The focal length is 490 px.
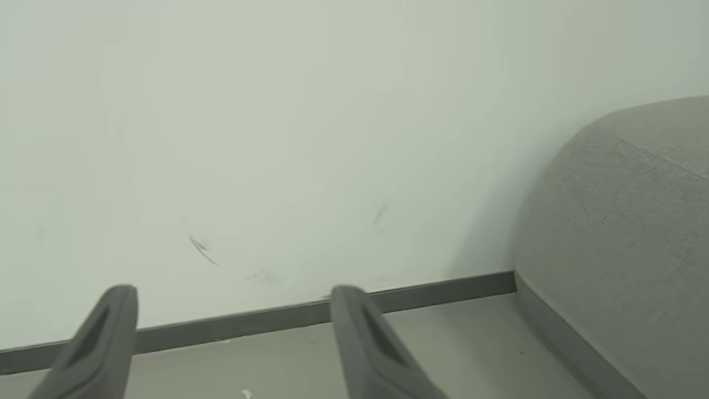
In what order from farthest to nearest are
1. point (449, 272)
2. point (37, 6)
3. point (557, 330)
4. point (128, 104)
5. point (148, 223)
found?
point (449, 272) → point (557, 330) → point (148, 223) → point (128, 104) → point (37, 6)

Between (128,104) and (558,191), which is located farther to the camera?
(558,191)

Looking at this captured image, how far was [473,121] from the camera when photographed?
68.8 cm

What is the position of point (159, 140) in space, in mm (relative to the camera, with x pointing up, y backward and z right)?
(70, -559, -228)

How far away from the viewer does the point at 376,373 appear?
3.23 inches

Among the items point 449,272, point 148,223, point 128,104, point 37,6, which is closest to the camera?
point 37,6

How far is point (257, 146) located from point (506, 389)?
0.467 m

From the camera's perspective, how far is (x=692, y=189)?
1.734ft

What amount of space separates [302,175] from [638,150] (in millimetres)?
363

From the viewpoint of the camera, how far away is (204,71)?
1.768ft

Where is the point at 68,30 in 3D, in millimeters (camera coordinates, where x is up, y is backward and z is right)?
(178, -470, -292)

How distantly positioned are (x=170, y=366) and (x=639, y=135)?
2.129ft

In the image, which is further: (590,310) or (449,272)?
(449,272)

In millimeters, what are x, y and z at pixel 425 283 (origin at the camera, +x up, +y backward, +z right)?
(-135, -817, 109)

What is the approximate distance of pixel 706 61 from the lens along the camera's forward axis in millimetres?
751

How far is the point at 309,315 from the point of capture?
76.9 centimetres

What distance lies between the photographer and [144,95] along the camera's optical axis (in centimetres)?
52.9

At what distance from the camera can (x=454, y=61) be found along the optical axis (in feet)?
2.086

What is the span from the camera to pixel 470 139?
702 mm

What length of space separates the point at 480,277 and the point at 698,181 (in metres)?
0.373

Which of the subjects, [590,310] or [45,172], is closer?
[45,172]

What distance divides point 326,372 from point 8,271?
18.06 inches

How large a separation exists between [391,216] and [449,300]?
21.9 centimetres
